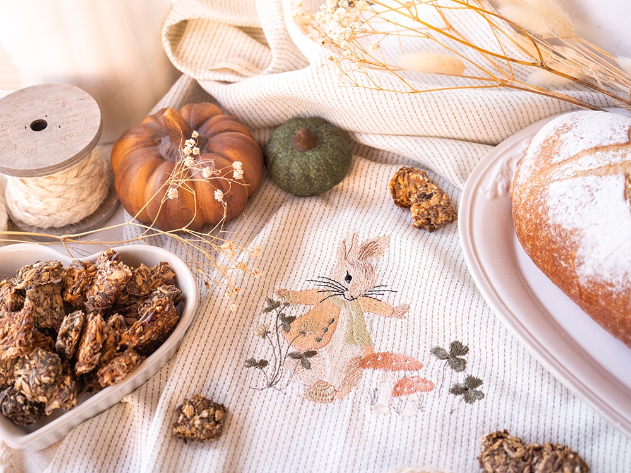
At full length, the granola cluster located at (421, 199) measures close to 4.2 cm.
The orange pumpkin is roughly 8.4 cm across.
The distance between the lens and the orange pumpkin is 44.3 cm.
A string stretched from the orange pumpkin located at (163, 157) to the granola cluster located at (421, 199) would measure 14.9 cm.
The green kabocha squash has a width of 5.0 cm.
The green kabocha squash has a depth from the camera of 45.0 cm.
